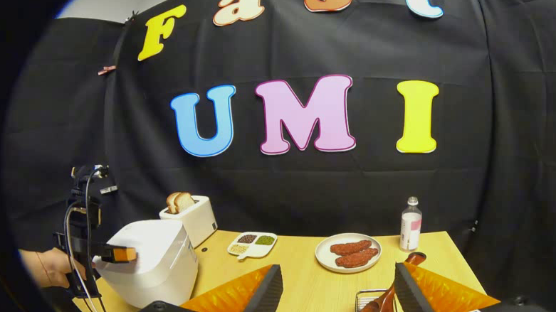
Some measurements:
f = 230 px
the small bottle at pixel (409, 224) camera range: 52.3 cm
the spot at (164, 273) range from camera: 39.5 cm
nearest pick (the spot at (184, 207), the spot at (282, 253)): the spot at (282, 253)
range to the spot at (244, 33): 83.3 cm
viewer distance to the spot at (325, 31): 75.1 cm
